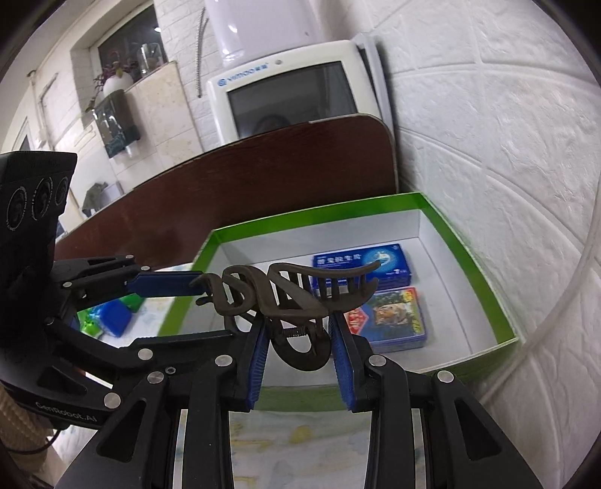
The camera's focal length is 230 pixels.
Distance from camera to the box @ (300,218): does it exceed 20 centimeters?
Yep.

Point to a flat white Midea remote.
I can't tell, because I don't see any flat white Midea remote.

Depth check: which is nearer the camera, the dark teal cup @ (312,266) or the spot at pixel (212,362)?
This photo doesn't show any dark teal cup.

